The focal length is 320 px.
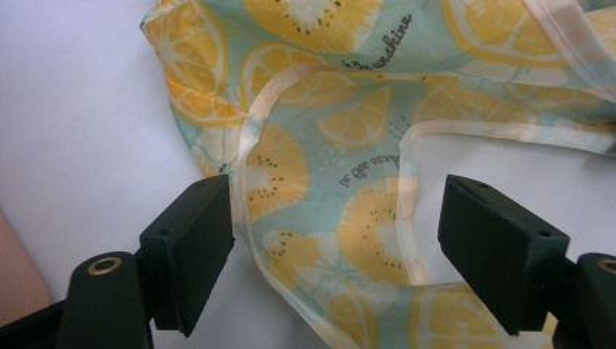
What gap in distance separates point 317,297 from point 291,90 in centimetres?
8.7

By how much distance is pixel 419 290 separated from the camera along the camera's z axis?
0.094 metres

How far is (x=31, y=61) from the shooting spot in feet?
0.544

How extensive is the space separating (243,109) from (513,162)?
121 mm

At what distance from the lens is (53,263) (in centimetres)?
12.0

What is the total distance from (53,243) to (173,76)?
8.3 cm

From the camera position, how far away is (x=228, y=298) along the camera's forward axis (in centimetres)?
11.5

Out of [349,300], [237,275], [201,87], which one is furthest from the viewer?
[201,87]

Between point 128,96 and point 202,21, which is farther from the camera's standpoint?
point 128,96

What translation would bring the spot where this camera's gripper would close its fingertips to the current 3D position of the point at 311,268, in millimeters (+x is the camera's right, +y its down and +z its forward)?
(-9, 22, -15)

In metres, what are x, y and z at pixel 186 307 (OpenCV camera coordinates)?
(-0.026, 0.029, 0.068)

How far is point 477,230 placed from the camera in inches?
3.15

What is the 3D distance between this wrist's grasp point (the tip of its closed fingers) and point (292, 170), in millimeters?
19

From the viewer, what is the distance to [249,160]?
0.121m

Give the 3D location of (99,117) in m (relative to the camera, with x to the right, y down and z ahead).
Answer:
(-0.100, -0.028, 0.150)

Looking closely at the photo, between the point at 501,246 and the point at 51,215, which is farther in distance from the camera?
the point at 51,215

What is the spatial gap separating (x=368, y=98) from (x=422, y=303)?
0.086m

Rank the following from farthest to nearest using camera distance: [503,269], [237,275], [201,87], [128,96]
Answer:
[128,96] > [201,87] > [237,275] > [503,269]

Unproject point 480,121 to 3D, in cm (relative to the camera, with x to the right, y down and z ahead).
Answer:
(7.5, -2.3, 13.7)

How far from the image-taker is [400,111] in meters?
0.138

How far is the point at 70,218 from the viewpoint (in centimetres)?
12.8

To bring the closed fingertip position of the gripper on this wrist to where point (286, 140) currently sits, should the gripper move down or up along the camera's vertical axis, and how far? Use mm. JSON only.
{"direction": "up", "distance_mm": 21}

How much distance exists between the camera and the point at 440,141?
136 millimetres

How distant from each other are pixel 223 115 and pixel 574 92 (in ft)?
0.483

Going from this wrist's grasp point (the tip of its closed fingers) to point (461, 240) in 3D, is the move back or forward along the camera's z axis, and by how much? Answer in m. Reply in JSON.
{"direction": "back", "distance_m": 0.028}

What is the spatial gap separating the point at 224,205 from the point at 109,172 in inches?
3.07
